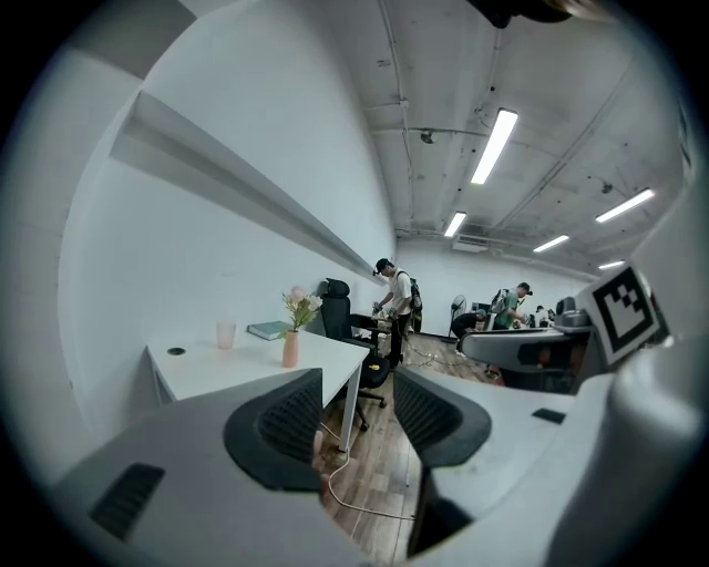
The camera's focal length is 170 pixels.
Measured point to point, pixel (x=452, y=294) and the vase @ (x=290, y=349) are 5.2 m apart.
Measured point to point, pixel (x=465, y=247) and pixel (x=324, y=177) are 4.9 m apart.
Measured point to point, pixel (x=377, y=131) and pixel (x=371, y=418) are 3.1 m apart.
